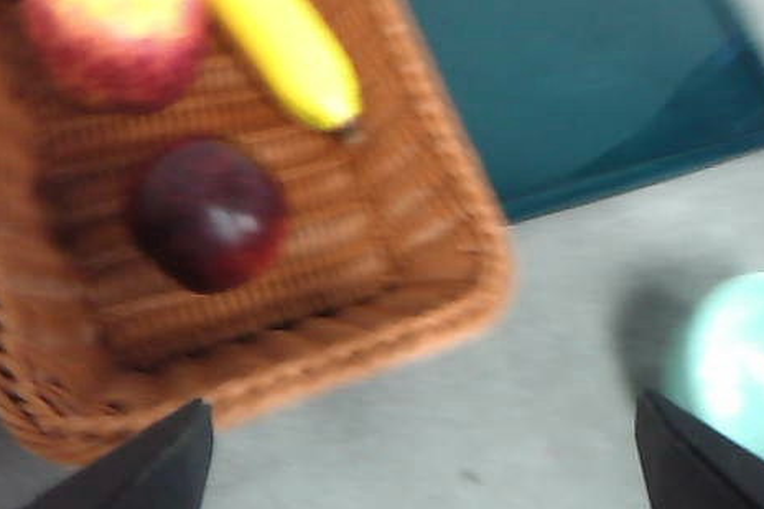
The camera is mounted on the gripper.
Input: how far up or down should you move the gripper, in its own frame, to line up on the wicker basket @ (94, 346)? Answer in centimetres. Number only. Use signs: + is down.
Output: 7.3
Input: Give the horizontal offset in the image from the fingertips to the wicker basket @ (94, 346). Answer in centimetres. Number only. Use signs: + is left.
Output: 13.2
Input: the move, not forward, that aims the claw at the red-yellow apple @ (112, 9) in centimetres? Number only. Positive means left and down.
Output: 11.8, -5.3
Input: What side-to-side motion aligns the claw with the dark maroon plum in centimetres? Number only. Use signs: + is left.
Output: 8.1
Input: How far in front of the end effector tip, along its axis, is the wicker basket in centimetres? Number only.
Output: 15.7
